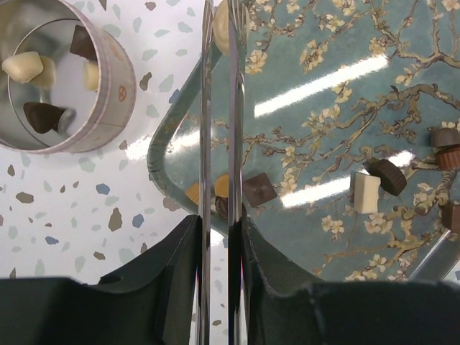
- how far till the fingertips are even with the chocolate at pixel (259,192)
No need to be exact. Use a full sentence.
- Depth-wise, along the approach, the chocolate at pixel (259,192) lies in front of the fingers by 8 cm.
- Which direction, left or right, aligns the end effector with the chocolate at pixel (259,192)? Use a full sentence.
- With the gripper as reference, the chocolate at pixel (259,192) sits to the right.
